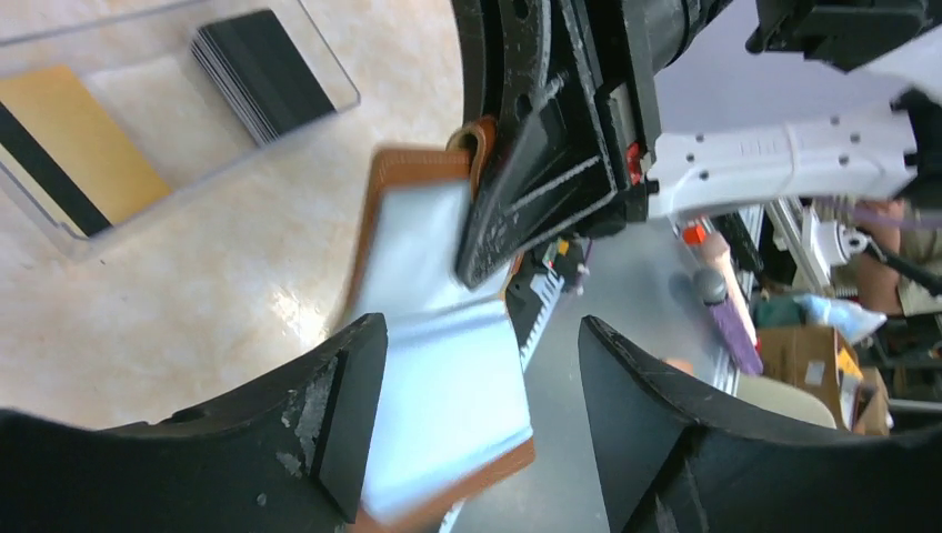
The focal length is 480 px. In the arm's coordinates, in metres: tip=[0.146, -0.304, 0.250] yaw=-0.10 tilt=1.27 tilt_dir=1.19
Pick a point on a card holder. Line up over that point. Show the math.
Card holder: at (439, 355)
Where the gripper would land: (246, 371)
Error right in the picture ≈ 0.023 m
Error up in the picture ≈ -0.003 m
Picture right, in the arm's axes = (cos(yaw), sin(yaw)) = (cos(-0.10), sin(-0.10)) = (0.995, -0.100)
Picture up, in the arm's axes = (-sin(yaw), cos(yaw)) = (0.100, 0.995)
Move = error right × picture right + error up × picture up = 0.023 × (0.995, -0.100) + (-0.003) × (0.100, 0.995) = (0.023, -0.005) m
New position = tip + move = (0.146, -0.304) + (0.023, -0.005) = (0.169, -0.309) m
Length of the move = √(0.023² + (-0.005)²) = 0.024 m
Lined up already (within 0.02 m)? 0.024 ≥ 0.02, so no
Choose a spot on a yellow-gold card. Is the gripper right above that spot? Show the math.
Yellow-gold card: at (72, 144)
Where the gripper would land: (246, 371)
Error right in the picture ≈ -0.113 m
Error up in the picture ≈ 0.108 m
Picture right, in the arm's axes = (cos(yaw), sin(yaw)) = (cos(-0.10), sin(-0.10)) = (0.995, -0.100)
Picture up, in the arm's axes = (-sin(yaw), cos(yaw)) = (0.100, 0.995)
Move = error right × picture right + error up × picture up = -0.113 × (0.995, -0.100) + 0.108 × (0.100, 0.995) = (-0.102, 0.119) m
New position = tip + move = (0.146, -0.304) + (-0.102, 0.119) = (0.044, -0.185) m
Length of the move = √((-0.102)² + 0.119²) = 0.157 m
Lined up (within 0.02 m)? 0.157 ≥ 0.02, so no
